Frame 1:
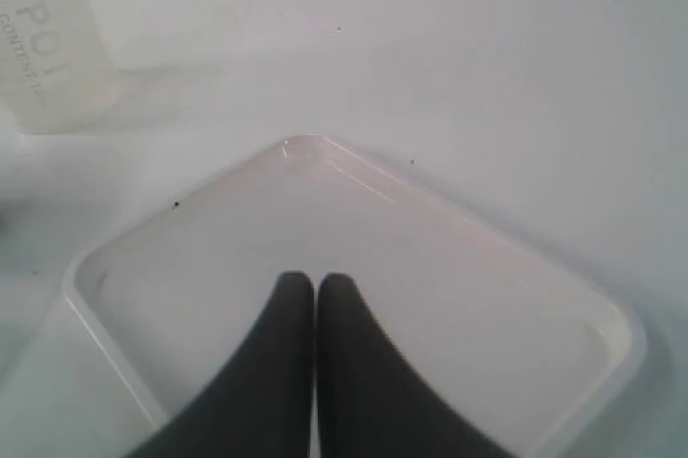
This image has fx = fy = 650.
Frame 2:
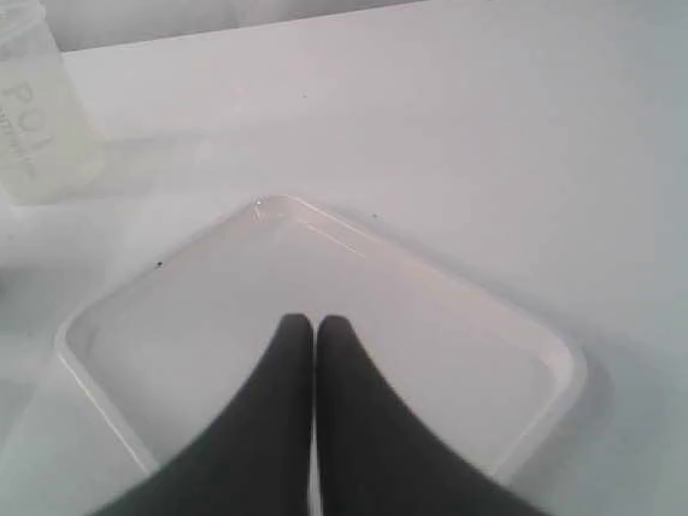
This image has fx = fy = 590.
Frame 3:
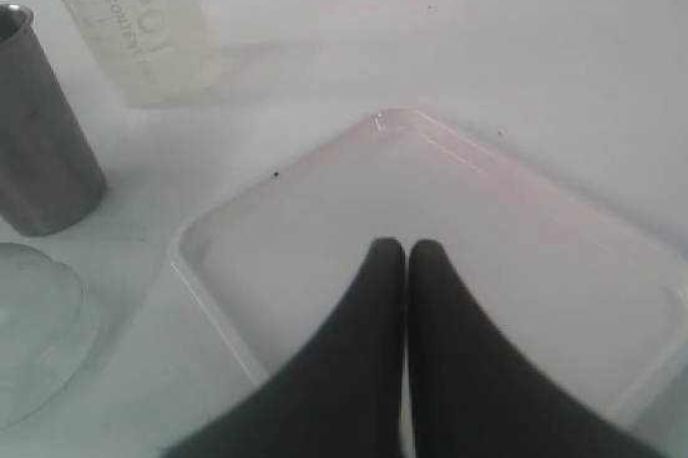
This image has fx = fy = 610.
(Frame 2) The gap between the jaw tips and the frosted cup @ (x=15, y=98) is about 15.7 inches.
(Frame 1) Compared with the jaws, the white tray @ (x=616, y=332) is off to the right.
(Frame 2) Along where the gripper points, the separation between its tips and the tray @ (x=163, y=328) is 8.0 inches.
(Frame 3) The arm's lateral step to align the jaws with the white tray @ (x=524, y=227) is 2.7 inches right.
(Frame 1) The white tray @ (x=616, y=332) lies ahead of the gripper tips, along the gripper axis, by 5.3 inches.
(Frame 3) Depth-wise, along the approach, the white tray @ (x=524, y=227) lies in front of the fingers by 7.5 inches.
